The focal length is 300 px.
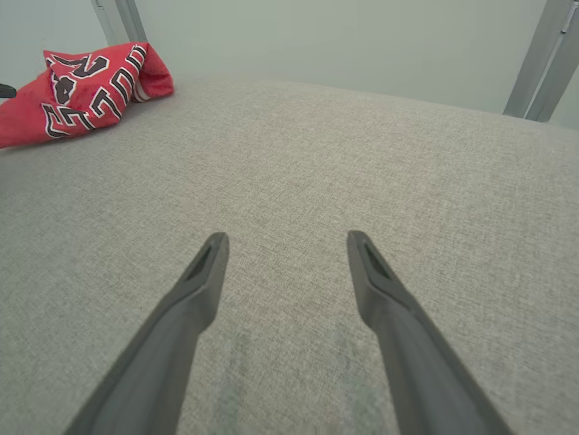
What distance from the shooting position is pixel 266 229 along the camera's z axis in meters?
0.19

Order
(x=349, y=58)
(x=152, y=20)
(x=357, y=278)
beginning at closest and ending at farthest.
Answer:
(x=357, y=278), (x=349, y=58), (x=152, y=20)

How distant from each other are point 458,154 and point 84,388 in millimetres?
287

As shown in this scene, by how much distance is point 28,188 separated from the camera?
258 mm

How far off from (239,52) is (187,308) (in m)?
0.82

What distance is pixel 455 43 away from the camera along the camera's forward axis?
0.53m

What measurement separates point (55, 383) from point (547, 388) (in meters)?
0.23

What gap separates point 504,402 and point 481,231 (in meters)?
0.09

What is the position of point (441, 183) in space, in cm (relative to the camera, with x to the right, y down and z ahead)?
(10.6, -2.3, 21.1)

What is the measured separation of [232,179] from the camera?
233 millimetres

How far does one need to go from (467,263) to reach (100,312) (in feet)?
0.68

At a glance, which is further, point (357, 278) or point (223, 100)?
point (223, 100)

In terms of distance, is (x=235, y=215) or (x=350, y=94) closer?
(x=235, y=215)

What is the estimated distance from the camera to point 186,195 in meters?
0.22

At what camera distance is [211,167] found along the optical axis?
247 millimetres

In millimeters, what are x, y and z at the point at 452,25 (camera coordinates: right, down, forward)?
(282, -332, 513)

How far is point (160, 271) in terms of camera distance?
178 millimetres

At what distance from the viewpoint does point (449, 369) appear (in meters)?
0.06

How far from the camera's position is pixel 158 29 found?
842 millimetres

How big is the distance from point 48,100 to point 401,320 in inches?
15.38

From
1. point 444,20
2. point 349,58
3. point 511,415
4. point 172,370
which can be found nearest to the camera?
point 172,370

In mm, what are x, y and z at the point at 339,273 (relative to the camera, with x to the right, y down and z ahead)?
(27, 31, 165)
